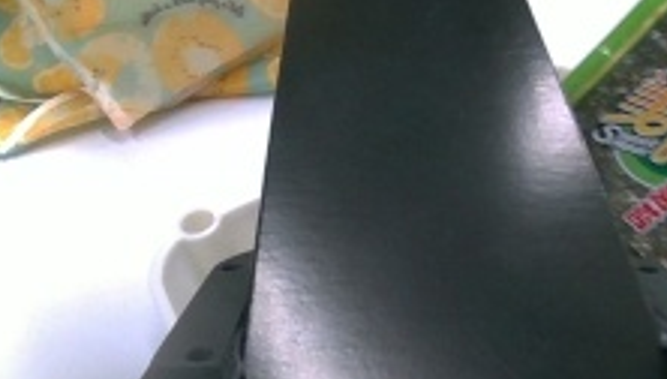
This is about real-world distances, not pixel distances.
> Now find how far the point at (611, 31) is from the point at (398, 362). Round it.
about 22 centimeters
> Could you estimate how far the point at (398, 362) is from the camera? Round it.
about 7 centimeters
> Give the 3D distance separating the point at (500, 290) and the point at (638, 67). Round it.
about 20 centimeters
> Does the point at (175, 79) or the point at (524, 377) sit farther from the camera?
the point at (175, 79)
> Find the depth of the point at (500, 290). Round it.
about 8 centimeters
